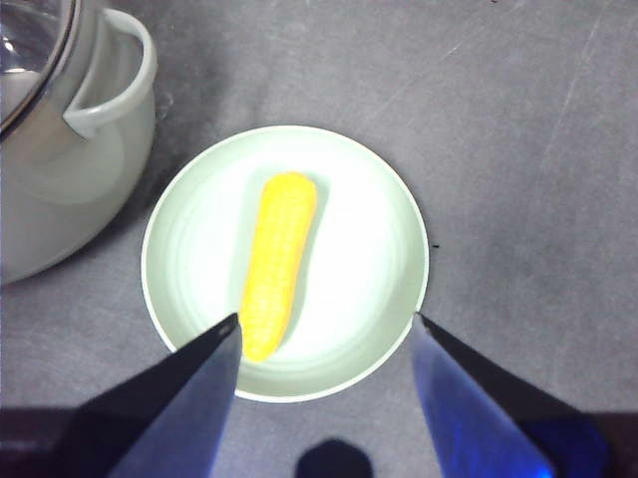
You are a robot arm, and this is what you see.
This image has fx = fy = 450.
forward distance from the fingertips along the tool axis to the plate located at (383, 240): 19.9 cm.
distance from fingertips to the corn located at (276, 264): 16.6 cm.
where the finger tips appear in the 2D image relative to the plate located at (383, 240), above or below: Below.
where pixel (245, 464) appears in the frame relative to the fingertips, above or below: Below.
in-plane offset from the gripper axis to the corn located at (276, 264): 3.3 cm left and 5.1 cm down.
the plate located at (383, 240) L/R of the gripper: Right.
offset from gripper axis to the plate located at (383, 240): 4.3 cm right and 5.2 cm down.
